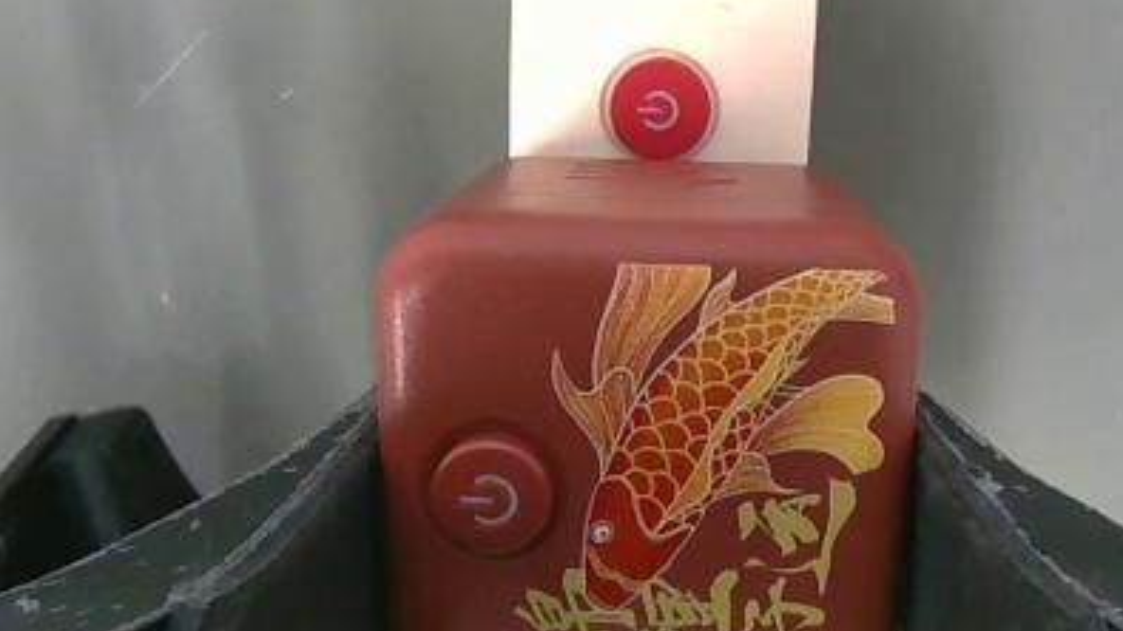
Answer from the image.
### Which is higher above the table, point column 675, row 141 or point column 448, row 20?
Point column 675, row 141.

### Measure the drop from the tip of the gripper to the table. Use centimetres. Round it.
6 cm.

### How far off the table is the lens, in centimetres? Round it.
20 cm.

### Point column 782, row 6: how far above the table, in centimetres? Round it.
3 cm.

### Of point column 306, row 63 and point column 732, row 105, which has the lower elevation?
Point column 306, row 63.

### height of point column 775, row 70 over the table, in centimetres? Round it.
3 cm.

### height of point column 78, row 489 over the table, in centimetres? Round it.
5 cm.

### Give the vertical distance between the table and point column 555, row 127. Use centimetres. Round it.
4 cm.

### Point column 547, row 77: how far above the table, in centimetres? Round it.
4 cm.

